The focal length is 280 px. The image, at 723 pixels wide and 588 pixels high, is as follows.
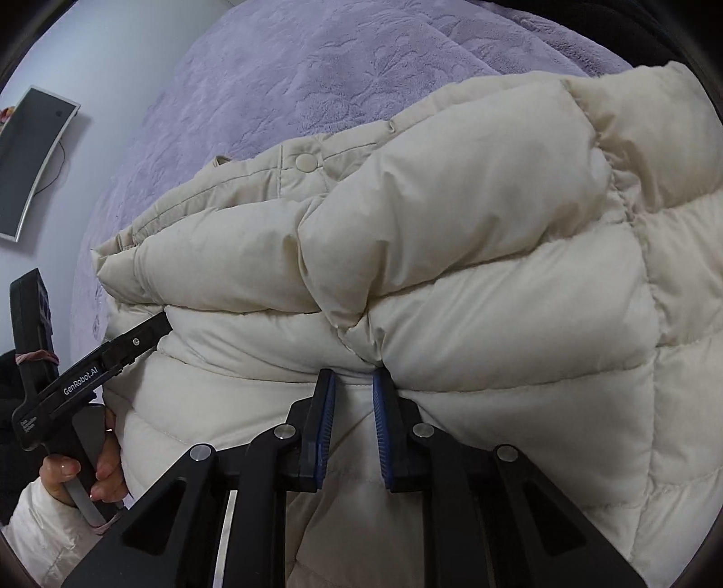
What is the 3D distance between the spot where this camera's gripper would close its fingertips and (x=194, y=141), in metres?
0.288

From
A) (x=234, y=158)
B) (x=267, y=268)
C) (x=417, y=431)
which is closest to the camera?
(x=417, y=431)

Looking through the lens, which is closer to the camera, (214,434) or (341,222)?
(341,222)

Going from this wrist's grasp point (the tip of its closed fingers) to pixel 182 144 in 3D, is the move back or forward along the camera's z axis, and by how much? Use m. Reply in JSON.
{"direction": "forward", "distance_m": 0.108}

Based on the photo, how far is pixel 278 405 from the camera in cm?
10.9

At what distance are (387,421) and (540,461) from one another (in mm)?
53

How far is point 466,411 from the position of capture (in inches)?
3.18

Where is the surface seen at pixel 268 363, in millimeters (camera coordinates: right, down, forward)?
(-37, 24, 114)

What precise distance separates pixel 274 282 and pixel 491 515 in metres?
0.105

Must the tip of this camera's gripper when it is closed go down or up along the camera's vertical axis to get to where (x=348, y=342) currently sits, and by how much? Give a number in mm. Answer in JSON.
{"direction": "up", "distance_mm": 24}

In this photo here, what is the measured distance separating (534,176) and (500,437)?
0.266 ft

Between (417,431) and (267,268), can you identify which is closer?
(417,431)

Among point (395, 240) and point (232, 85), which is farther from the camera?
point (232, 85)

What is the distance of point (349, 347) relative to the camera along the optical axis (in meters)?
0.102

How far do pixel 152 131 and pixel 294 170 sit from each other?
524 mm

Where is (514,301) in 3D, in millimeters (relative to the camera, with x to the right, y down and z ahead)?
(45, -2, 70)

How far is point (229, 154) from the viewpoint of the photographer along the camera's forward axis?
17.2 cm

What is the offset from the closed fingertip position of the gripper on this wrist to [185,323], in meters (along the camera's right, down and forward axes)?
(-0.093, -0.028, 0.000)

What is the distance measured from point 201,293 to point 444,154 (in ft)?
0.378

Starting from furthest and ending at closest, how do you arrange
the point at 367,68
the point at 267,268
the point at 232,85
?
the point at 232,85 → the point at 367,68 → the point at 267,268

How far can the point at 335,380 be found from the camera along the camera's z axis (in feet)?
0.355

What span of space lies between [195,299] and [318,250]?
7.5 centimetres

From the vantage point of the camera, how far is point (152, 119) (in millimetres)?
398

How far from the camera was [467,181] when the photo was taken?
71mm

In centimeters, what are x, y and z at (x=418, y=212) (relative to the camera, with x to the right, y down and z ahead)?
(1.9, -2.8, 7.8)

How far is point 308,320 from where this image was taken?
0.105m

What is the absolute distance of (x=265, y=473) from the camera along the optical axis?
56mm
